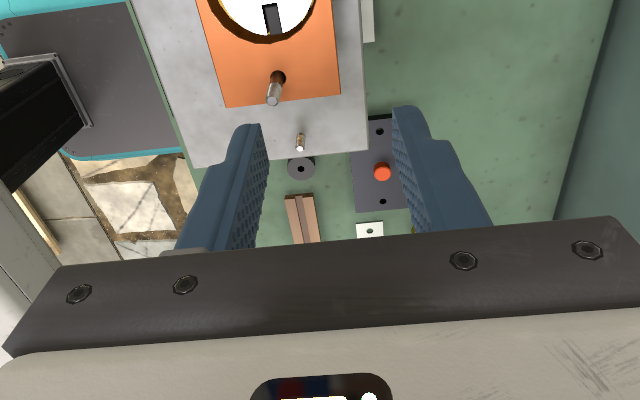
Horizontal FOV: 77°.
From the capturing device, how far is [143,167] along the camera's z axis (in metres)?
1.403

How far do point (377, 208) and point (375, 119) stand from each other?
10.0 cm

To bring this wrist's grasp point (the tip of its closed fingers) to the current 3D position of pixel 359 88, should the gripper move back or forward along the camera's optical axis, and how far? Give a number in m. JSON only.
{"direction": "forward", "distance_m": 0.086}

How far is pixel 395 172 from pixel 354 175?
40mm

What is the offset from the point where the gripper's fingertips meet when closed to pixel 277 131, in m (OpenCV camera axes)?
(-0.031, -0.020, 0.104)

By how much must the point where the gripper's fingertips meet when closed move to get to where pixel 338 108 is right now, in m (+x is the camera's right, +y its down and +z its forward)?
(0.008, -0.033, 0.094)

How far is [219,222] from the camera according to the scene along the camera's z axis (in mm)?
109

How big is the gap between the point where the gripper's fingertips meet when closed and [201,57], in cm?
12.0

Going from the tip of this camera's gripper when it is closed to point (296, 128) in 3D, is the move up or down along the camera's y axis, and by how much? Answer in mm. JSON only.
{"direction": "up", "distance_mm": 22}

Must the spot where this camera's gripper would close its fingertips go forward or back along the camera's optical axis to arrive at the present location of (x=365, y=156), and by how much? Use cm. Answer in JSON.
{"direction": "forward", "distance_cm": 21.9}

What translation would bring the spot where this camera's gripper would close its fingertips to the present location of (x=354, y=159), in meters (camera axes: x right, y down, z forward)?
(0.030, -0.013, 0.221)

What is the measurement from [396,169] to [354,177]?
4.1 centimetres

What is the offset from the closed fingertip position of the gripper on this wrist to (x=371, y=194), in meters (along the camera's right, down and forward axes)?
(0.049, 0.020, 0.245)

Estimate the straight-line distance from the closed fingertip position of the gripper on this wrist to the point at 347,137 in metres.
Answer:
0.109

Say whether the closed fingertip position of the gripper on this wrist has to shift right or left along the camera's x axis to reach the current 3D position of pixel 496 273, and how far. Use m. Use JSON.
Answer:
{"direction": "right", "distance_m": 0.026}

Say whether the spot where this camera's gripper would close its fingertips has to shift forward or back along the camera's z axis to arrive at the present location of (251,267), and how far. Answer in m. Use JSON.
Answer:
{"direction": "back", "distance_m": 0.086}

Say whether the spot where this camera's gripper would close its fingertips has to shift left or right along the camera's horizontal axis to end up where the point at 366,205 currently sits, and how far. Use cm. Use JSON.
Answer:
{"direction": "right", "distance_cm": 4.5}

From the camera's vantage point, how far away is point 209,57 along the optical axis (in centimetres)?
23.7

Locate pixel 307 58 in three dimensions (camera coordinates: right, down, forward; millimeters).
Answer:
(-6, -65, 186)

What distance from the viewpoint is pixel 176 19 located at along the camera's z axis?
22.5cm
